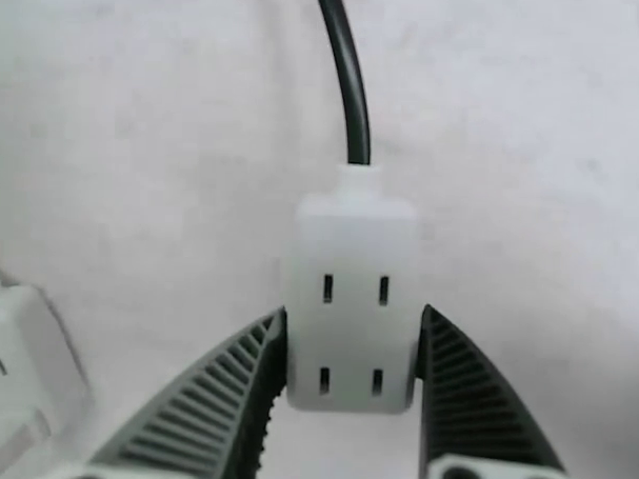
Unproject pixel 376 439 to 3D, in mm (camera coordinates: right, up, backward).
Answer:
(22, -79, -188)

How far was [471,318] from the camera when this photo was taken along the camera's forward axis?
16.2 cm

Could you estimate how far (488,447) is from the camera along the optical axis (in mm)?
82

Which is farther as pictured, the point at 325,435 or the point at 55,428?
the point at 325,435

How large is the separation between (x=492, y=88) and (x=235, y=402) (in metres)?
0.102

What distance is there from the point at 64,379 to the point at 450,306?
0.420 feet

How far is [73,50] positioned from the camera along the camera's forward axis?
0.124 m

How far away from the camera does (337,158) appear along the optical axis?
0.137 metres

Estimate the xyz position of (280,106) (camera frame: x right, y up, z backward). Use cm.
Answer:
(-1.1, 3.6, -13.0)

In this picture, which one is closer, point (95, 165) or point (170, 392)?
point (170, 392)

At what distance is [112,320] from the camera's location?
162 mm

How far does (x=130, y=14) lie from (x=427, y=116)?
0.081 meters

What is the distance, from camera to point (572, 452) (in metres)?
0.191

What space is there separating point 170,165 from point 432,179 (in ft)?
0.251

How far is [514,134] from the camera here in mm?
134

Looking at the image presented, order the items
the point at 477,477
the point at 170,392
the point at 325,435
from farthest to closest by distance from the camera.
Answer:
the point at 325,435
the point at 170,392
the point at 477,477

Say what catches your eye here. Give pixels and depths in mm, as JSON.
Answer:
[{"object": "counter", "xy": [527, 113], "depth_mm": 131}, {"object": "outlet socket", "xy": [353, 292], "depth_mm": 108}]

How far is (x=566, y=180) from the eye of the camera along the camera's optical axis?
0.459ft
